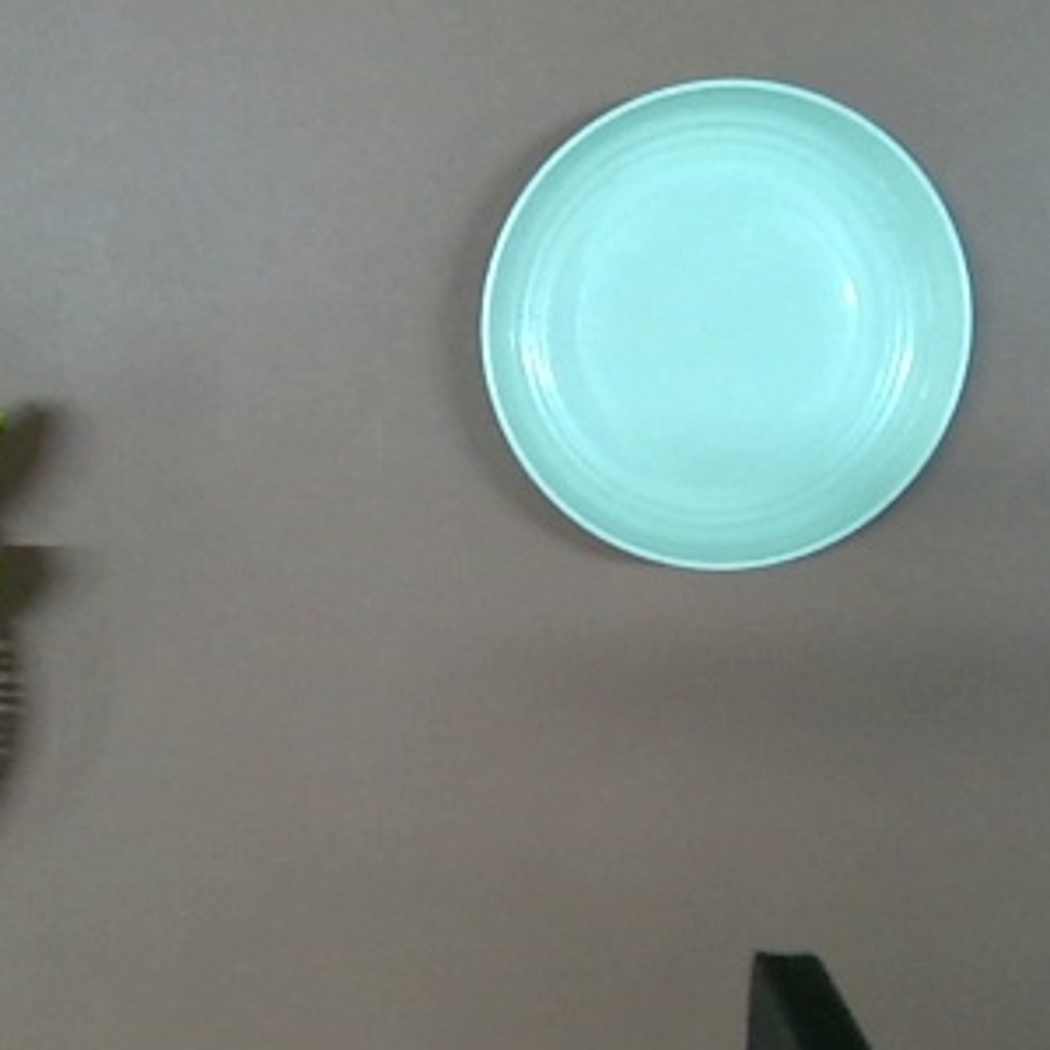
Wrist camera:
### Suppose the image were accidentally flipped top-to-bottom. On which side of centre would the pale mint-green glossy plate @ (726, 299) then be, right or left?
right

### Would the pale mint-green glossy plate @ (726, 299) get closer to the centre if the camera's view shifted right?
yes

